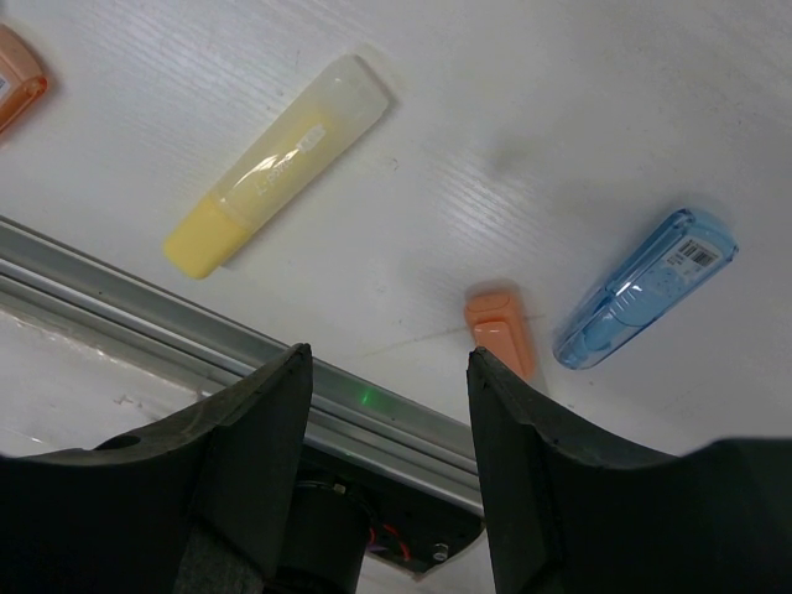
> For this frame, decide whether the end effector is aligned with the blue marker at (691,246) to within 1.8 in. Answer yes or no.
No.
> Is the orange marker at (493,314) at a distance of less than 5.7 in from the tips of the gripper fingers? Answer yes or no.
Yes.
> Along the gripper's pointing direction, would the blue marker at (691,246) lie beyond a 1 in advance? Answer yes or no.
Yes.
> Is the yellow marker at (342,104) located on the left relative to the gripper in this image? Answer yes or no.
Yes.
